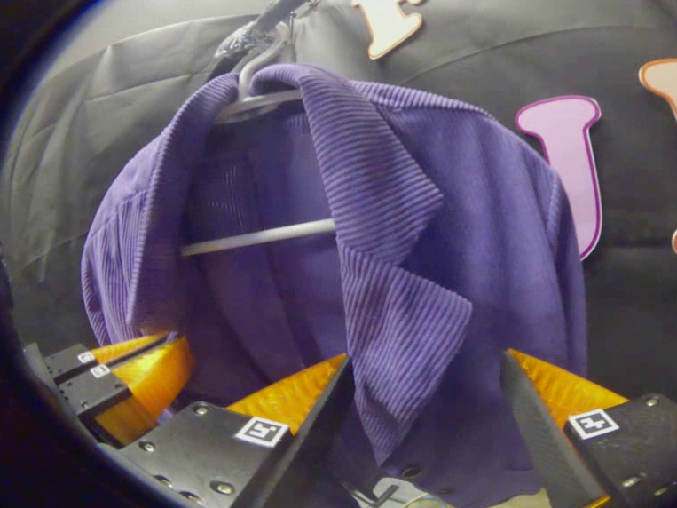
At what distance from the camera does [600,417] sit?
0.046 meters

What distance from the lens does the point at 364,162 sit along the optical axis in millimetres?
116

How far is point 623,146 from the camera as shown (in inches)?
7.86

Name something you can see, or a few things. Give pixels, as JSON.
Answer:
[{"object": "pale hanger", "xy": [256, 238]}]

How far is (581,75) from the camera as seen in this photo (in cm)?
20.3

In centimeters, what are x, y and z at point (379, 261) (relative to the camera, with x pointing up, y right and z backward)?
(-0.4, 1.7, -12.0)

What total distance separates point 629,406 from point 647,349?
441 mm

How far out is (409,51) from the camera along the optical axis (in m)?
0.413

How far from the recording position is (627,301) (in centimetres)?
25.1

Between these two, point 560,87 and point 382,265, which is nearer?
point 382,265

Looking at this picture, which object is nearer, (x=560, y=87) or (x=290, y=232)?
(x=290, y=232)

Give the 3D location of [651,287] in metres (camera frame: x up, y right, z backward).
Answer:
(-0.067, 0.432, -0.215)

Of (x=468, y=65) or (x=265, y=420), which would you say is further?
(x=468, y=65)

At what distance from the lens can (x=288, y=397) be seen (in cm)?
10.7

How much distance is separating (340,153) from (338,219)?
3.3 cm

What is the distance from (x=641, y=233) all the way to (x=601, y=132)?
6.76 inches

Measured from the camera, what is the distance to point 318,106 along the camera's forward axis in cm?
11.7

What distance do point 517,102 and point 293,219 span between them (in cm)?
38.4
